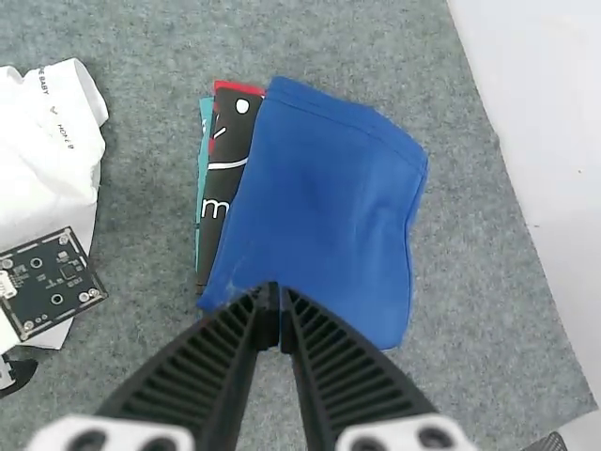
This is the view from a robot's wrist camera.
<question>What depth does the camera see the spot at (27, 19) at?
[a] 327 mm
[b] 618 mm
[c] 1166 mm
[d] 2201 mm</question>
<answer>[a] 327 mm</answer>
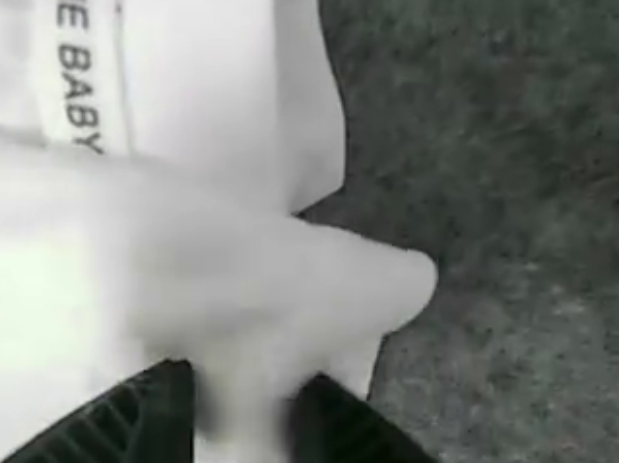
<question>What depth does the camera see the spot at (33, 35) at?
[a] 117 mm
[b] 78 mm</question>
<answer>[a] 117 mm</answer>
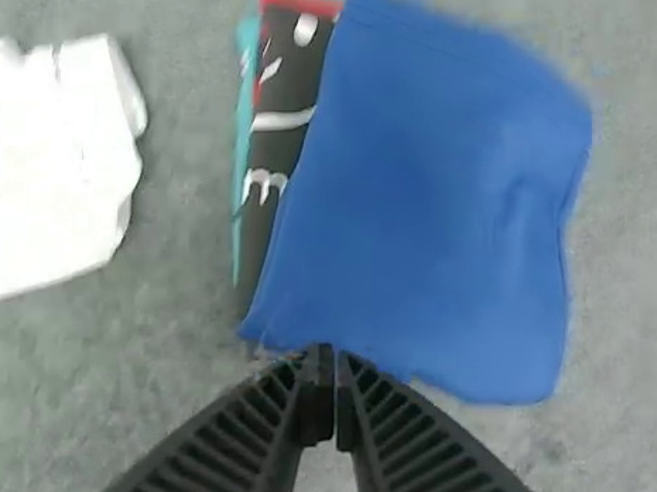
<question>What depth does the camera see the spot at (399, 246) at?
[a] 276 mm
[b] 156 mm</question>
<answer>[a] 276 mm</answer>
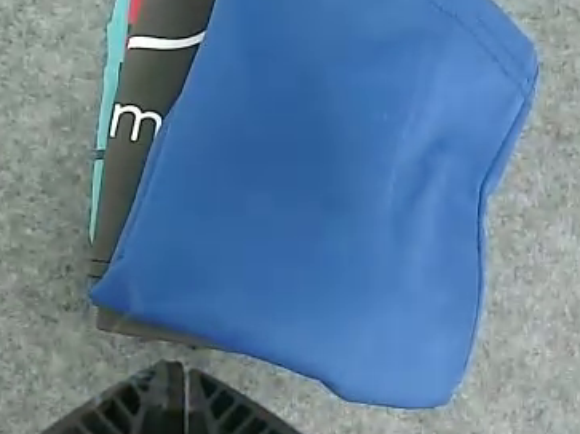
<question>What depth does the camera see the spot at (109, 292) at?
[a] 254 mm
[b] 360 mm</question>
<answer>[a] 254 mm</answer>
